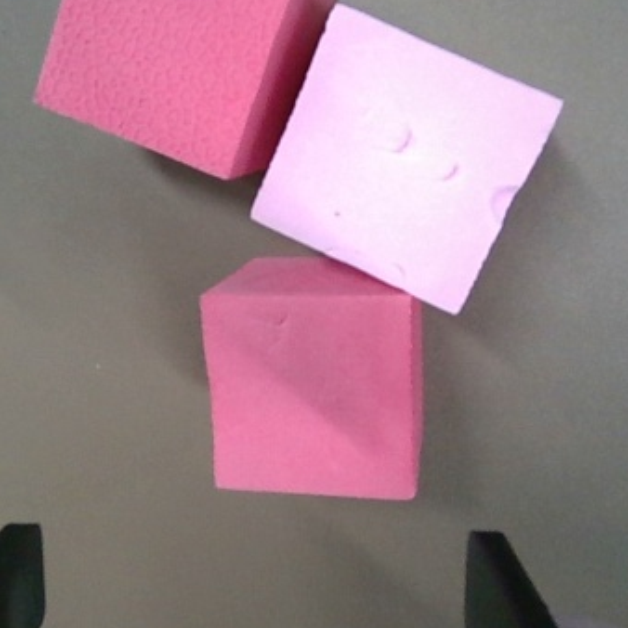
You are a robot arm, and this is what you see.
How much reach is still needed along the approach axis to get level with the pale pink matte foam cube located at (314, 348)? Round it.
about 4 cm
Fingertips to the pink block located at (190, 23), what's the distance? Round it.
about 14 cm
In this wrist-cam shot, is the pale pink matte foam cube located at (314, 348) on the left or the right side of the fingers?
right
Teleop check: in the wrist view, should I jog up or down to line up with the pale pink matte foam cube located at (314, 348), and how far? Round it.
4 cm up
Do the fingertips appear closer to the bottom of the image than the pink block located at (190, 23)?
yes
